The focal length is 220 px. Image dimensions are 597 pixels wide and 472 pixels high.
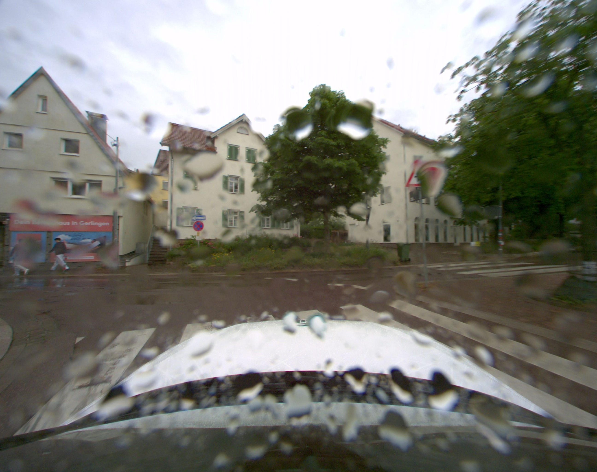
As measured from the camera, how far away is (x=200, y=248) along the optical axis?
1492cm

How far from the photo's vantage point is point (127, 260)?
1442 centimetres

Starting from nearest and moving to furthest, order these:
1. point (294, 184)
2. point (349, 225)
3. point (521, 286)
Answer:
1. point (521, 286)
2. point (294, 184)
3. point (349, 225)

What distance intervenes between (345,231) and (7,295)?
1025 inches

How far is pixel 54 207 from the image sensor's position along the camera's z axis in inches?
522

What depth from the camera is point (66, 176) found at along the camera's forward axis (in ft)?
44.1

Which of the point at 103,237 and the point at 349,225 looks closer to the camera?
the point at 103,237

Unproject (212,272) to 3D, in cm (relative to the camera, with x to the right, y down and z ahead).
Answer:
(-453, 186, 1118)

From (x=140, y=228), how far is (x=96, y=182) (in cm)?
610

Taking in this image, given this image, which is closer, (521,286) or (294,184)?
(521,286)

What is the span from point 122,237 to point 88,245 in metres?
1.78

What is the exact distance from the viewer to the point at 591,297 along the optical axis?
4.36 meters

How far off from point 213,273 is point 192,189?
8.21 metres

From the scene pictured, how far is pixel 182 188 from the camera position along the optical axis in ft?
52.4

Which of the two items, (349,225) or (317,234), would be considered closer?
(317,234)

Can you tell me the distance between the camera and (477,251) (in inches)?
583

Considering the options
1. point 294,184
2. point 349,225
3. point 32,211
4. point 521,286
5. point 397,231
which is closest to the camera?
point 521,286

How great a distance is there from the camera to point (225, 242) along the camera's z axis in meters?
15.6

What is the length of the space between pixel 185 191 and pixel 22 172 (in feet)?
27.4

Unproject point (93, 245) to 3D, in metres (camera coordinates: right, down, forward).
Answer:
(-12.98, 0.67, 13.87)

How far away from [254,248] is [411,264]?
8374 mm

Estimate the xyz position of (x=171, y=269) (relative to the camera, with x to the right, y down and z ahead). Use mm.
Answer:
(-8093, 2140, 13724)

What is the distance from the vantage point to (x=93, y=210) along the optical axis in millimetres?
13820
